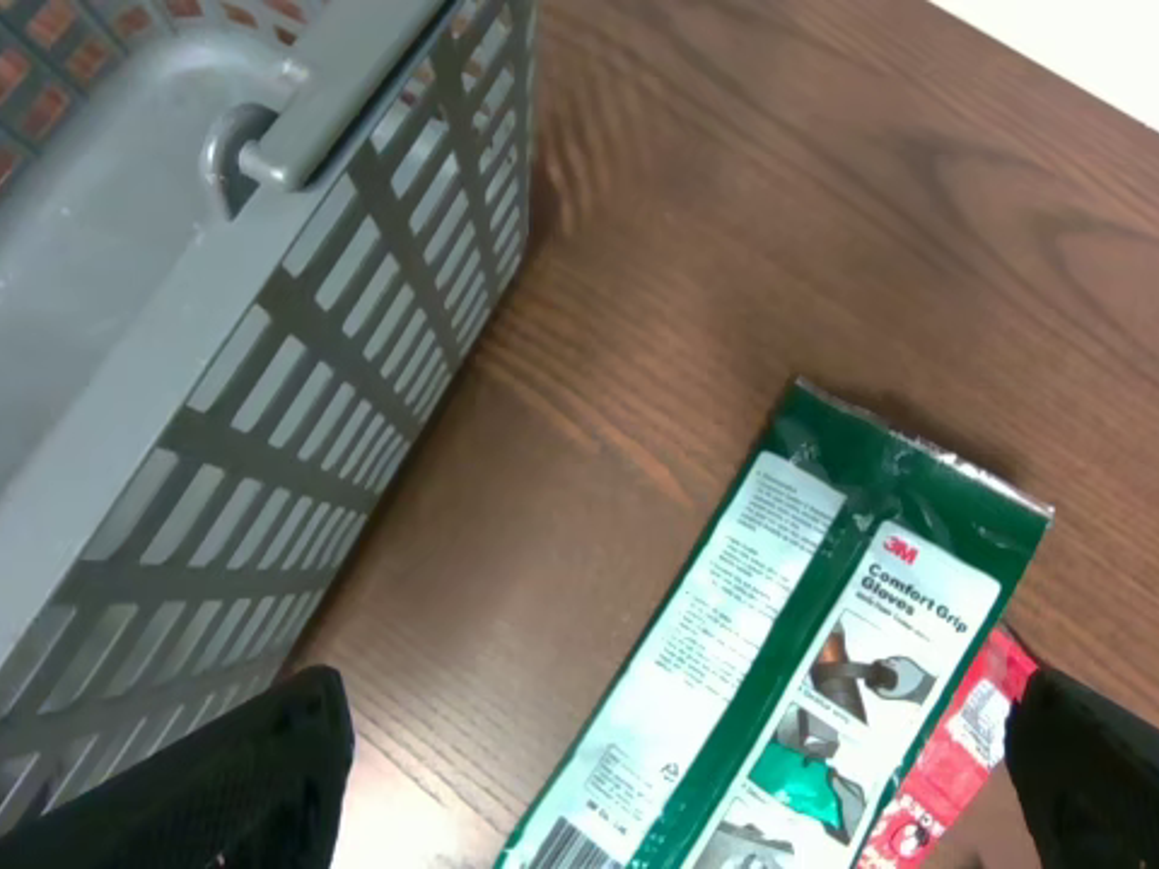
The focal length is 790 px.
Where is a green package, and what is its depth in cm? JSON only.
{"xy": [773, 703], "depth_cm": 35.4}
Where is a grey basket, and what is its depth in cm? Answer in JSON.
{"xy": [204, 293], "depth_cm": 16.1}
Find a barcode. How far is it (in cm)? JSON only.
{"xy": [563, 836], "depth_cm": 35.7}
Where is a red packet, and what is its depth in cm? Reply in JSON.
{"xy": [962, 751], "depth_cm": 35.9}
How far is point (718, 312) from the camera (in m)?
0.431
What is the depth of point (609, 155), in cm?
44.7
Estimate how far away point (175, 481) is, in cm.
17.9
